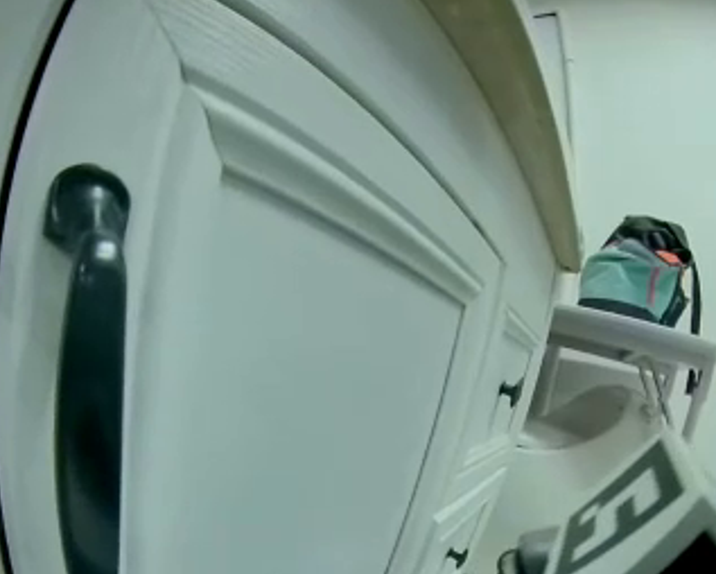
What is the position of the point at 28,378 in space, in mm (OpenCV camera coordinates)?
(-67, 14, 49)

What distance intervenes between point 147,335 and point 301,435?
7.7 centimetres

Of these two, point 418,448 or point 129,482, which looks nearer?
point 129,482

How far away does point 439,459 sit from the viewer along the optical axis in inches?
9.36

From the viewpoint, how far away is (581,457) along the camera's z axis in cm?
69.3

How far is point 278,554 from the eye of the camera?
0.12 meters

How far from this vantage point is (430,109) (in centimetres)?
18.0

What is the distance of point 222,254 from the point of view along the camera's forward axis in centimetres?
9.4

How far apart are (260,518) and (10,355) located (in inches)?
4.18

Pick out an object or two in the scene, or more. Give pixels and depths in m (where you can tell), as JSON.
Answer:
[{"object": "teal bag", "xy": [635, 274]}, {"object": "handles", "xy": [84, 410], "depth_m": 0.042}]

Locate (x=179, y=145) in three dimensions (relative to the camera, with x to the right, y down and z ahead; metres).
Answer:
(-0.041, -0.037, 0.080)

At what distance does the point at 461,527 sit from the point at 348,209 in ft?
1.28

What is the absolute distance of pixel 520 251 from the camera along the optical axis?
0.34 meters

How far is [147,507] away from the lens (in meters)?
0.07

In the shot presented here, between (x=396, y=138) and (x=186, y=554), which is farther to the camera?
(x=396, y=138)

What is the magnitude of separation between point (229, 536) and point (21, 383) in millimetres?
92

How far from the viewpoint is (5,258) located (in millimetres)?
48

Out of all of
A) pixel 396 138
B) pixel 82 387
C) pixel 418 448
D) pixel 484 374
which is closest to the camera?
pixel 82 387
